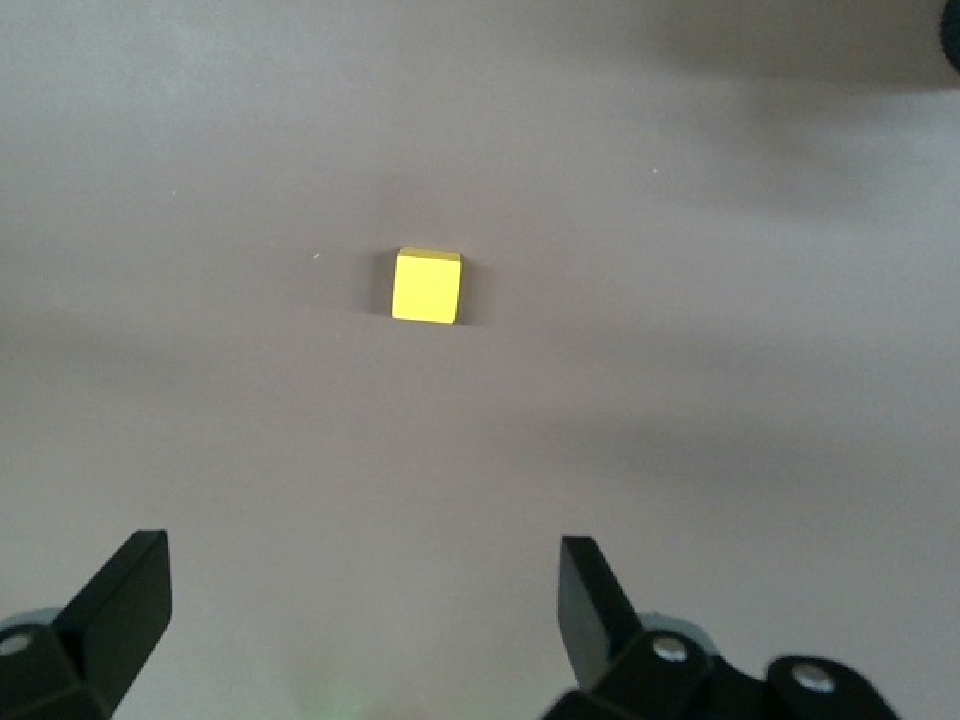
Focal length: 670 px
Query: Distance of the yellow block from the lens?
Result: 0.512 meters
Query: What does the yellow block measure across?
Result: 0.048 meters
